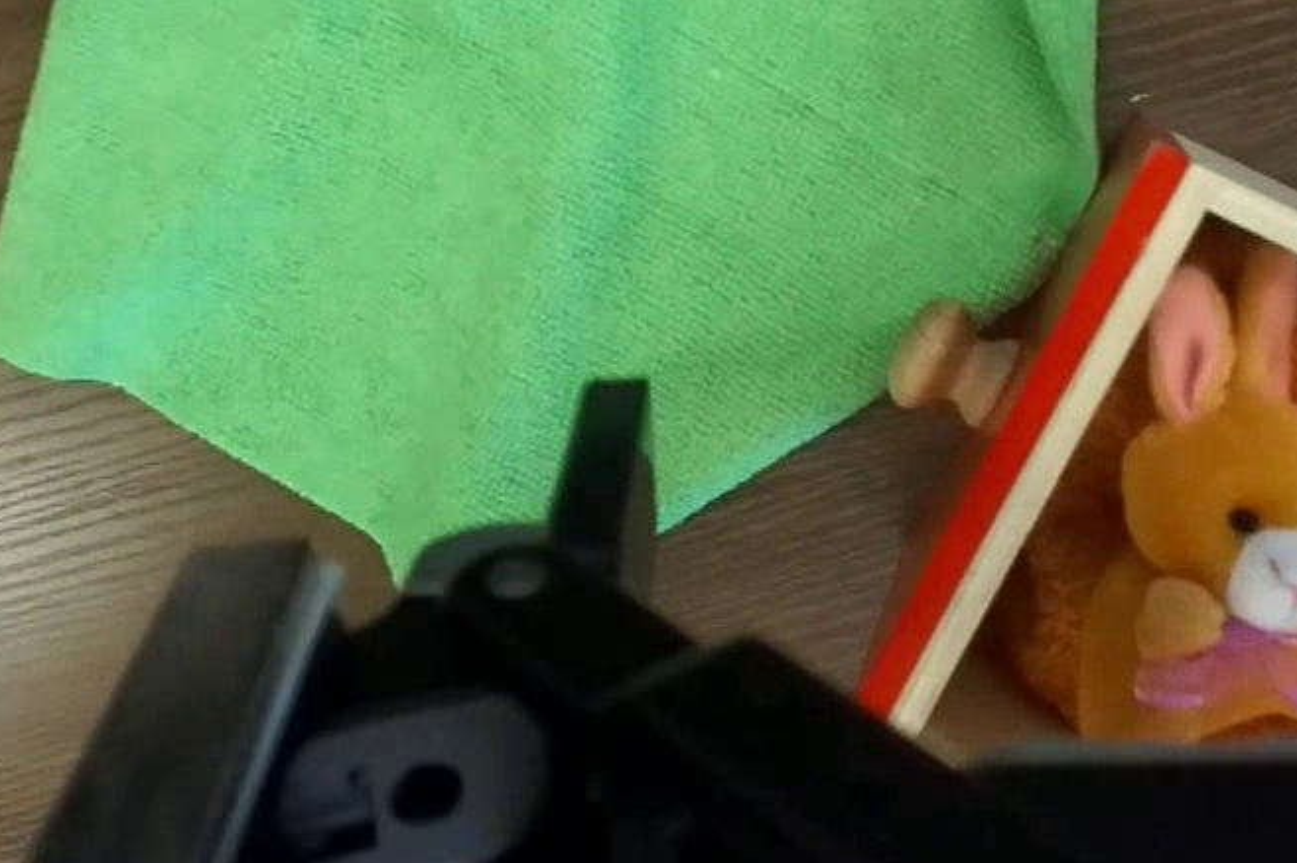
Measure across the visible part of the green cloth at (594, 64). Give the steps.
Physical size ≈ 23.5 cm
Endpoints: (42, 64), (1092, 64)
Size in pixels = 1092 - 42 = 1050 px
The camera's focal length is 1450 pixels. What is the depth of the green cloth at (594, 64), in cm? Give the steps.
Distance from the camera = focal length · physical size / size in pixels = 1450 · 23.5 / 1050 = 32.5 cm
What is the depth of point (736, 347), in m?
0.323
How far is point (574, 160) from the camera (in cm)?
31.2
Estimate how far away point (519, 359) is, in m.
0.321
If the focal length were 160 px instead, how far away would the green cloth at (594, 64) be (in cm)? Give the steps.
Distance from the camera = focal length · physical size / size in pixels = 160 · 23.5 / 1050 = 3.6 cm
